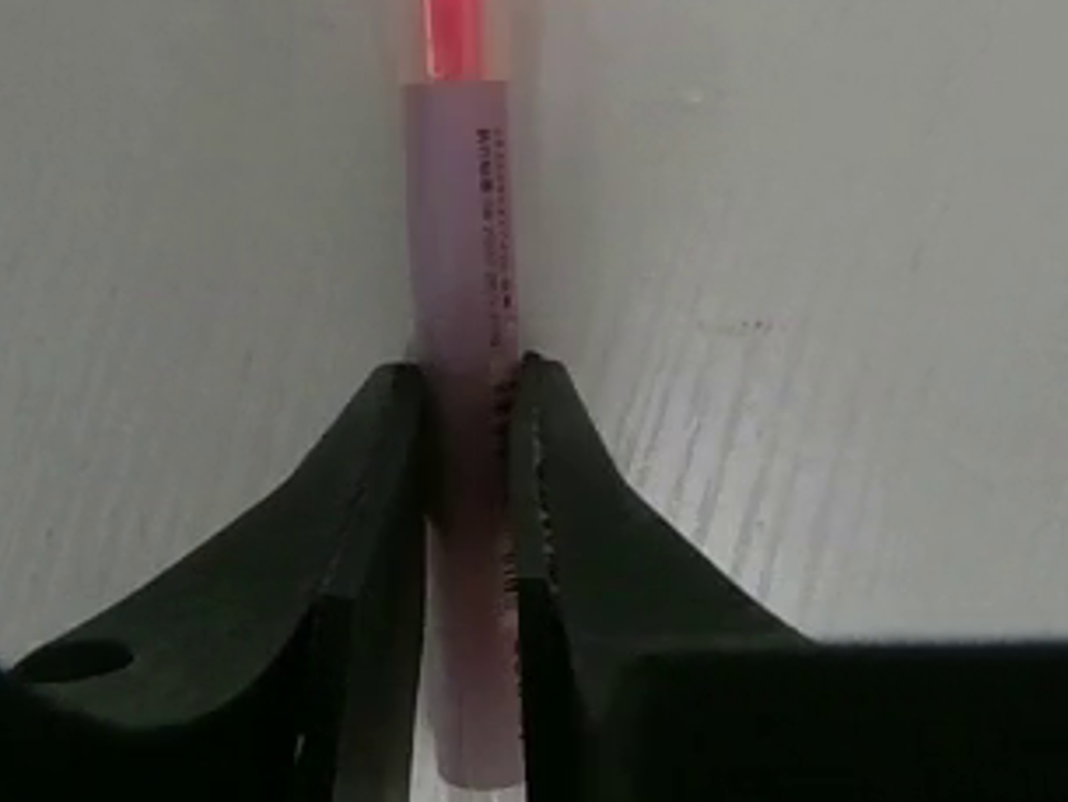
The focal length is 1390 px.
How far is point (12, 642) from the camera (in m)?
0.148
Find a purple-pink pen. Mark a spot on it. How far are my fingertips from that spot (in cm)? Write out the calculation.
Where the fingertips would meet: at (476, 395), depth ≈ 14.9 cm
Purple-pink pen: at (460, 92), depth ≈ 14.4 cm
Forward = object depth - fingertip depth = 14.4 - 14.9 = -0.5 cm
Right of the fingertips ≈ -0.2 cm
Down from the fingertips ≈ -3.2 cm
Distance = sqrt(forward^2 + right^2 + down^2) = sqrt((-0.5)^2 + (-0.2)^2 + (-3.2)^2) = 3.2 cm
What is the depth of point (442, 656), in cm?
14.2
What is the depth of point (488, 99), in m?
0.145
